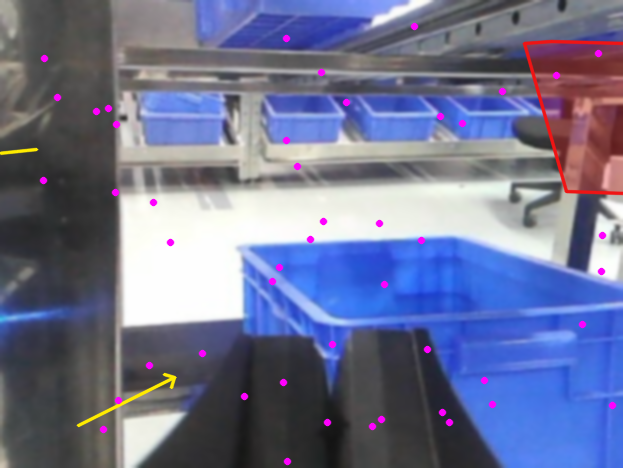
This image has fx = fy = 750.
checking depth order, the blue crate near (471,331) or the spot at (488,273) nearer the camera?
blue crate near (471,331)
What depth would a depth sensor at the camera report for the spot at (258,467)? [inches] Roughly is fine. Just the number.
4
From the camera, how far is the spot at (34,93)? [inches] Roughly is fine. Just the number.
8
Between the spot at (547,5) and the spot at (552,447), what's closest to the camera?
spot at (547,5)
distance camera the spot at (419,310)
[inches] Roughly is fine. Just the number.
40
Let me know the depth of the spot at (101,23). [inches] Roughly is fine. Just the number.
8
